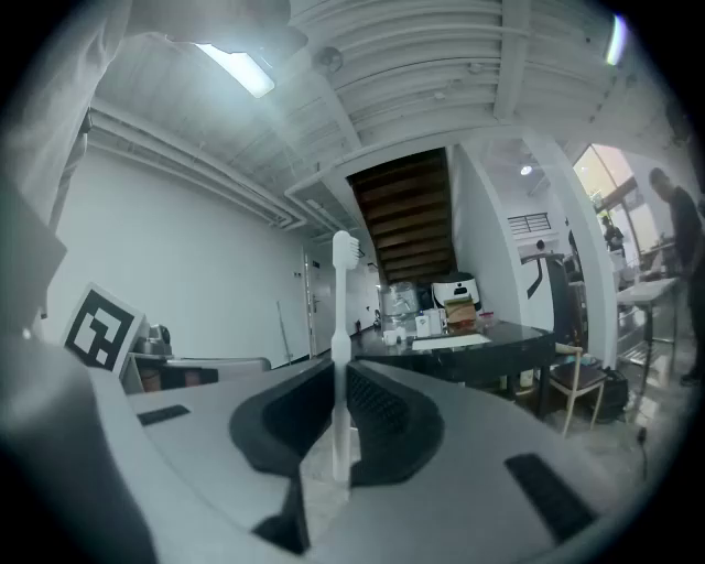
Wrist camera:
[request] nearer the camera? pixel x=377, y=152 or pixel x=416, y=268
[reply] pixel x=377, y=152
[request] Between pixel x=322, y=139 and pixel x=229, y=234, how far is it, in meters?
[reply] 1.53
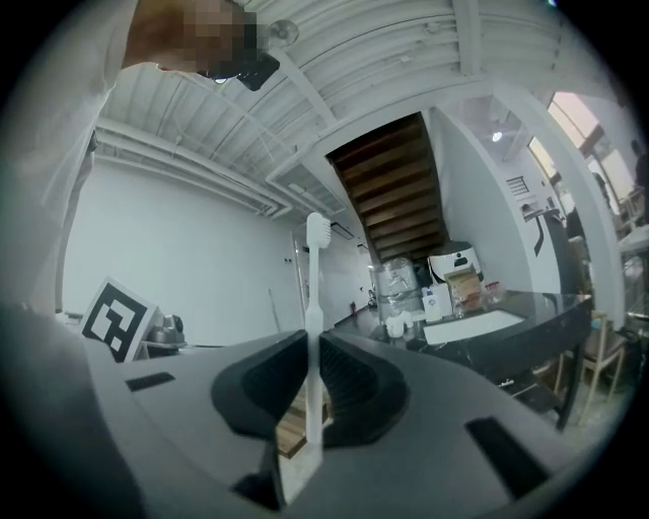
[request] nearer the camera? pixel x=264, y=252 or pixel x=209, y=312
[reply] pixel x=209, y=312
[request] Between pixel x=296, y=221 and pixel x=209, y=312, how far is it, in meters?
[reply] 2.33
